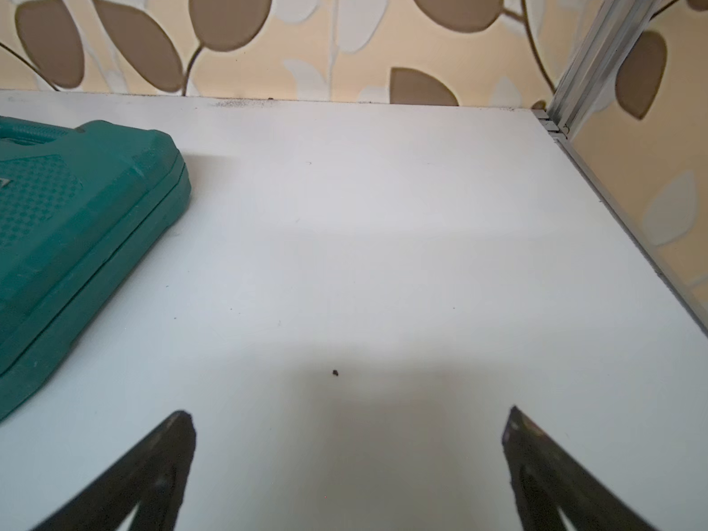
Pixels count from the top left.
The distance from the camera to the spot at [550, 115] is 0.400 m.
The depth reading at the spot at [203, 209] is 0.248 m.
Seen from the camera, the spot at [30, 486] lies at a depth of 0.135 m.
